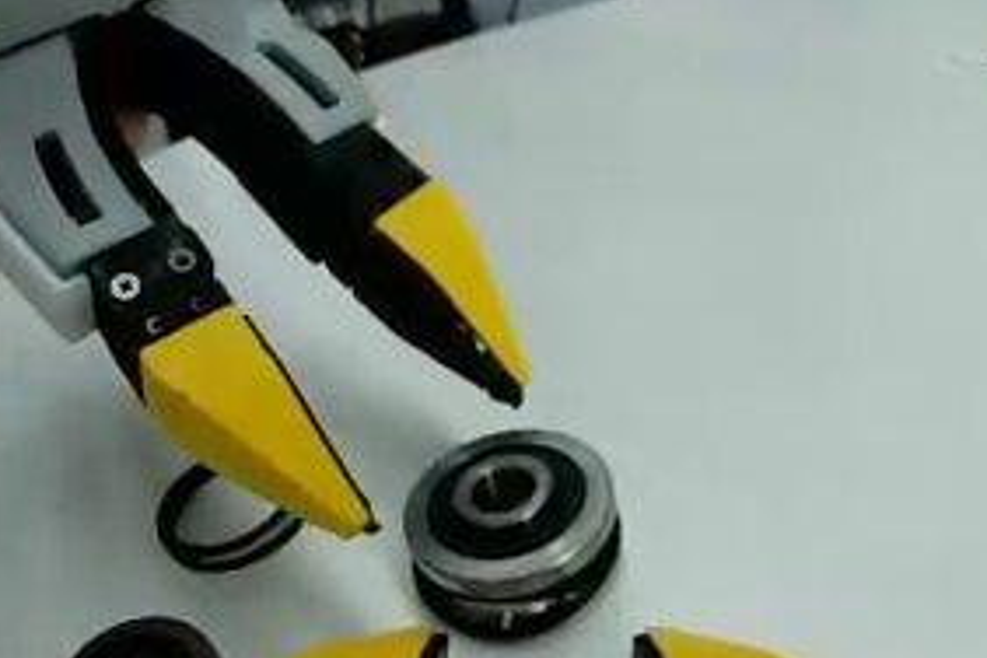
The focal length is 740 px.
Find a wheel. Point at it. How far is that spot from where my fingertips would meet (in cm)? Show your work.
Where the fingertips would meet: pixel (562, 604), depth: about 12.5 cm
Wheel: pixel (509, 533), depth: about 13.1 cm
Ahead = object depth - fingertip depth = 13.1 - 12.5 = 0.6 cm
Right of the fingertips: about -1.0 cm
Down from the fingertips: about -1.2 cm
Total distance = sqrt(ahead^2 + right^2 + down^2) = sqrt(0.6^2 + (-1.0)^2 + (-1.2)^2) = 1.7 cm
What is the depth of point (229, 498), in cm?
17.9
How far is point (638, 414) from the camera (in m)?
0.18
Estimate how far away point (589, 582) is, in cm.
13.0
